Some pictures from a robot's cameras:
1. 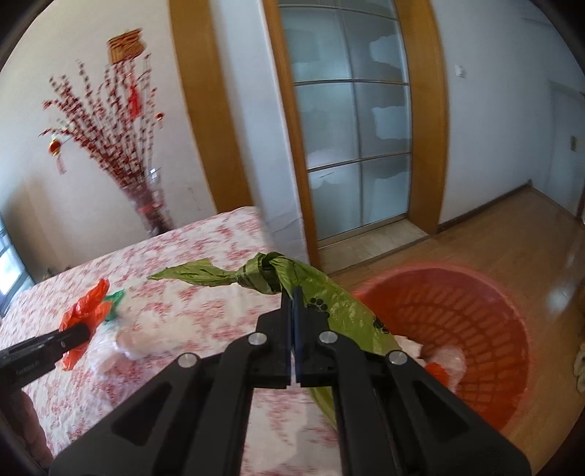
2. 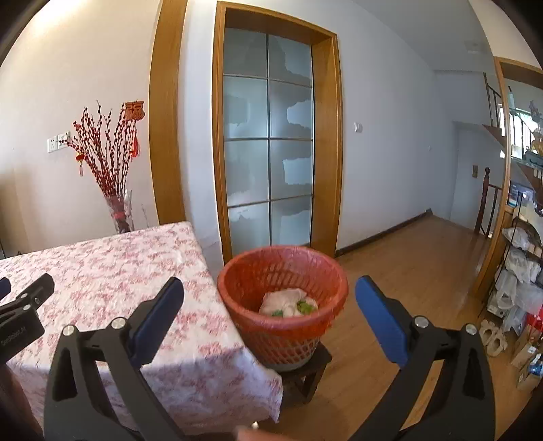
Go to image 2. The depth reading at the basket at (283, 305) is 49.8 cm.
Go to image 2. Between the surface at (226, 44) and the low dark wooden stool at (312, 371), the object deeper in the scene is the surface at (226, 44).
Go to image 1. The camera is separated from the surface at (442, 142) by 105.0 cm.
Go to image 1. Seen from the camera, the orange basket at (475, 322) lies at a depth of 24.3 cm.
